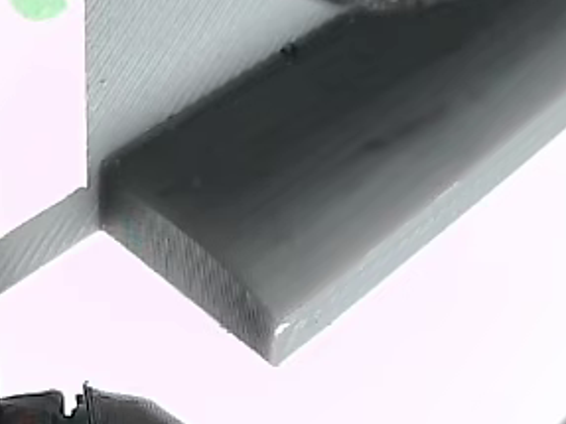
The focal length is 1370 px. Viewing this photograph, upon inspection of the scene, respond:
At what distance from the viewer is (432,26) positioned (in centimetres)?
13.7

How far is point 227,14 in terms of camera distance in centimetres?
11.8

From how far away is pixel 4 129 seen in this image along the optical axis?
0.102 meters

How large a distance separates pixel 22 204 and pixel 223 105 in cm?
2.3

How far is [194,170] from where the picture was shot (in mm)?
118

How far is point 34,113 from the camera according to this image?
104mm

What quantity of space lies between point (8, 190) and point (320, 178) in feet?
0.092

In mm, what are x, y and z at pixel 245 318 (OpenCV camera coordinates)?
(-3, 9, 113)

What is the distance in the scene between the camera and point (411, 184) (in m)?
0.122

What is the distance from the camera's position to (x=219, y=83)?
0.405 feet

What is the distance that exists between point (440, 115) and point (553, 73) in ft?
0.052

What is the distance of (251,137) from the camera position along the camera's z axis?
0.122m

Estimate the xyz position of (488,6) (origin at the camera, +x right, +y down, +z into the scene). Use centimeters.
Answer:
(2.2, -2.1, 14.0)

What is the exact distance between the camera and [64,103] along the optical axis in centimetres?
10.6

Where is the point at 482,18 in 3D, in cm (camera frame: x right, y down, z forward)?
(2.1, -2.0, 13.9)
